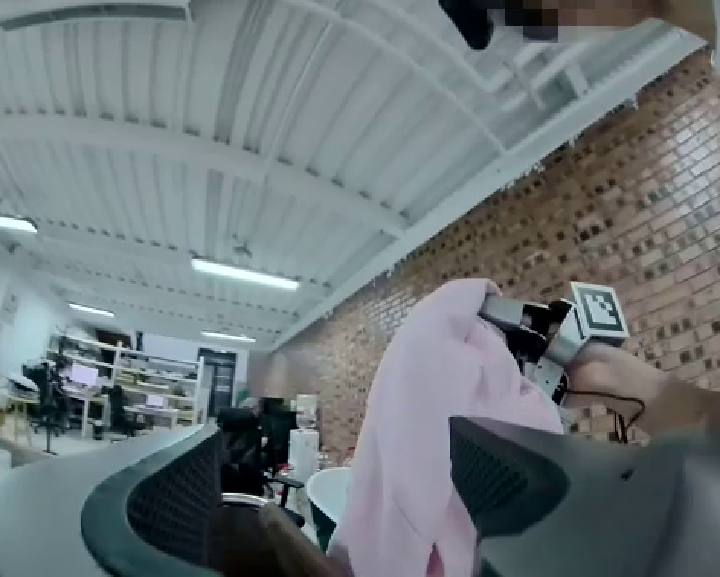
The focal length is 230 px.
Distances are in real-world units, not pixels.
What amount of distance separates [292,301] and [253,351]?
208.2cm

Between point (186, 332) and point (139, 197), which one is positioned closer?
point (139, 197)

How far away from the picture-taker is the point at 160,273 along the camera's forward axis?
291.7 cm

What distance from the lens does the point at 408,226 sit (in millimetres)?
2227

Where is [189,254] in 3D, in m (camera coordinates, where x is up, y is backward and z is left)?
(0.496, -2.578, 2.235)

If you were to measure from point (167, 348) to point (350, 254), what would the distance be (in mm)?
4934

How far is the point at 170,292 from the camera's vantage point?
3437 mm

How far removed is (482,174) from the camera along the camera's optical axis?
4.910ft

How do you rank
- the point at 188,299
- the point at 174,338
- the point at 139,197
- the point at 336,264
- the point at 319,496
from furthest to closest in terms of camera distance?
1. the point at 174,338
2. the point at 188,299
3. the point at 336,264
4. the point at 139,197
5. the point at 319,496

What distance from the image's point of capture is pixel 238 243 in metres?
2.516

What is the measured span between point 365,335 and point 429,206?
4.630 ft

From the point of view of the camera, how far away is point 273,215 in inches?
85.55

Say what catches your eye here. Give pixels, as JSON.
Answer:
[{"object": "garment", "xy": [412, 455]}]

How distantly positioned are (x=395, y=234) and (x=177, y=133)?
2.018 metres

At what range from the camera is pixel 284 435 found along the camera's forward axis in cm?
253.8

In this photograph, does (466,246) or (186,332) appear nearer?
(466,246)

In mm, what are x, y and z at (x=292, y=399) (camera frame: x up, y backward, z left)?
(-1997, -3730, 1213)

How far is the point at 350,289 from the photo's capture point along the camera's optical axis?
2.815 meters
